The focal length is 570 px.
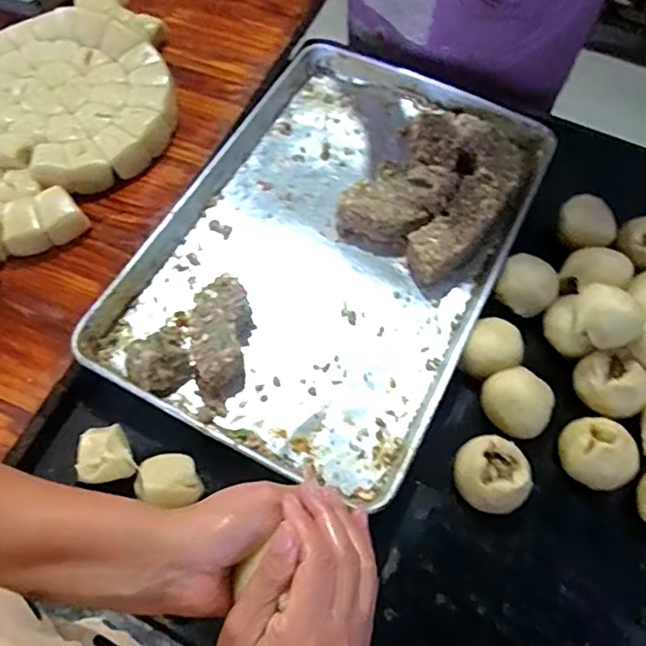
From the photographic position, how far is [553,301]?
2.301ft

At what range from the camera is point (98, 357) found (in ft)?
2.26

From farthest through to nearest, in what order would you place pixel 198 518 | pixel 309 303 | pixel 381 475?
pixel 309 303, pixel 381 475, pixel 198 518

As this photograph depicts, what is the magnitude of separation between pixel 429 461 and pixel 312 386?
158mm

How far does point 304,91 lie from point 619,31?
1689mm

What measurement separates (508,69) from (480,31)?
0.299 feet

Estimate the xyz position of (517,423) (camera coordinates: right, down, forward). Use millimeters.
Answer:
(211, 109, 620)

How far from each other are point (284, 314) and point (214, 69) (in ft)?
1.44

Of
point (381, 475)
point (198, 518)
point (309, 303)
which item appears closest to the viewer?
point (198, 518)

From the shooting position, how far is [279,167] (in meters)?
0.84

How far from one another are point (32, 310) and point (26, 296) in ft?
0.06

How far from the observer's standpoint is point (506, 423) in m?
0.62

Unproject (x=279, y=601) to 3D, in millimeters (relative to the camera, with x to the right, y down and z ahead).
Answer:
(-25, 156, 321)

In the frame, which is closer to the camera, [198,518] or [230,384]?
[198,518]

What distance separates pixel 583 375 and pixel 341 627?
1.504 feet

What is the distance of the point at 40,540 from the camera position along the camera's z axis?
309 mm

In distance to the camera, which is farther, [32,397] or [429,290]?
[429,290]

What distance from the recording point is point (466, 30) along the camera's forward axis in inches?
34.35

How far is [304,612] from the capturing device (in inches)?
12.09

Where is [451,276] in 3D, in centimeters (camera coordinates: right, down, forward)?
(16.9, -6.1, 74.9)

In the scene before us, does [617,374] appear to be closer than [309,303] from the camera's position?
Yes

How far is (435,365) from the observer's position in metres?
0.69

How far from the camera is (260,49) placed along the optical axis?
89.4 centimetres
